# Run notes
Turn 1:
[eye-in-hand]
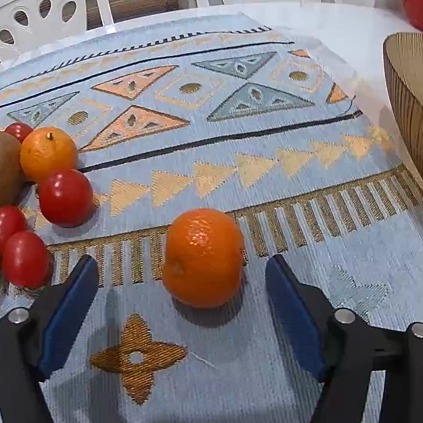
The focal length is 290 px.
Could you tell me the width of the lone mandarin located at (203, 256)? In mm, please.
The width across the lone mandarin located at (203, 256) works out to 30 millimetres.
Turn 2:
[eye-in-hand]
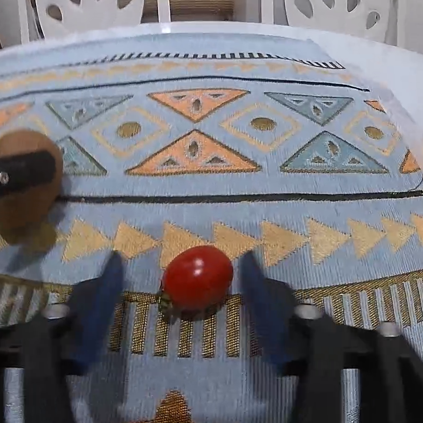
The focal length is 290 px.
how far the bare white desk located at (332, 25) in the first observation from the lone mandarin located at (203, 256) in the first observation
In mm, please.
The direct distance between the bare white desk located at (332, 25) in the first observation and the lone mandarin located at (203, 256) in the first observation works out to 442 millimetres.
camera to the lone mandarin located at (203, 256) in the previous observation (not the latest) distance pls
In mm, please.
The lone mandarin located at (203, 256) in the previous observation (not the latest) sits 101 millimetres from the camera.
